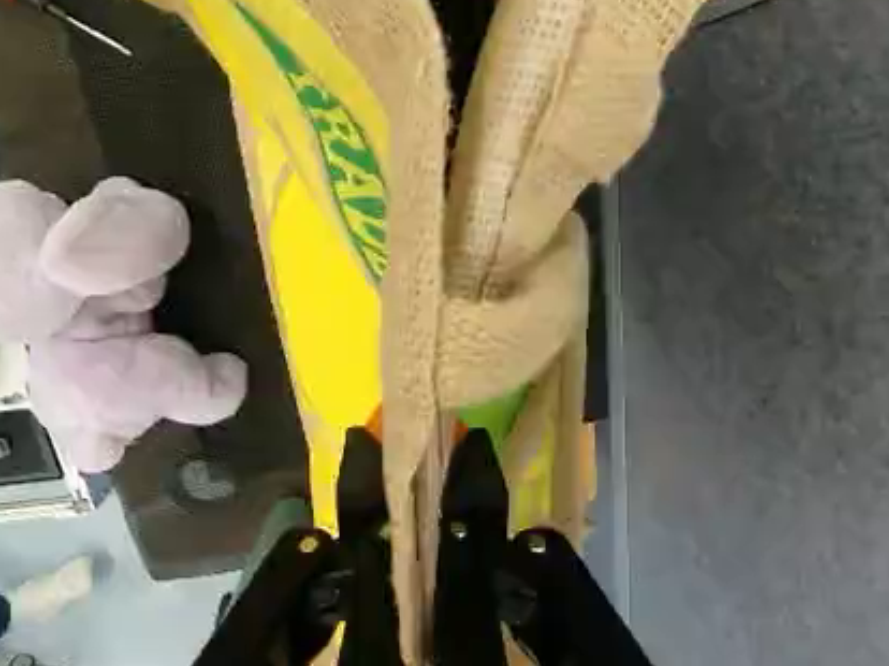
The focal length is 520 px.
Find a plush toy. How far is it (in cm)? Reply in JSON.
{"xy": [44, 273], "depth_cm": 38.6}
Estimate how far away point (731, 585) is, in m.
0.43
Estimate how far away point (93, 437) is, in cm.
46.0
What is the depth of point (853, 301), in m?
0.27
